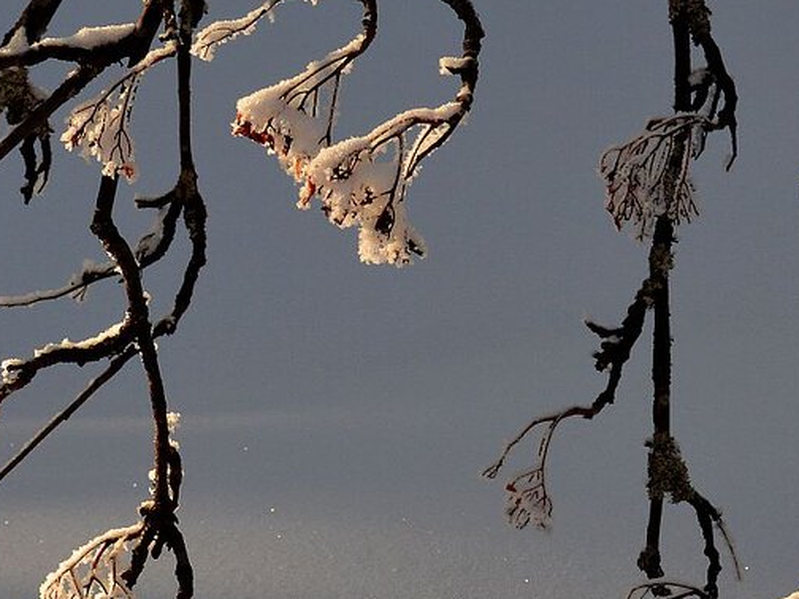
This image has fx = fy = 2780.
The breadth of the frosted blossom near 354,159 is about 9.0 centimeters.
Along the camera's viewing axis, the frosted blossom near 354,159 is 109.0 centimeters out.
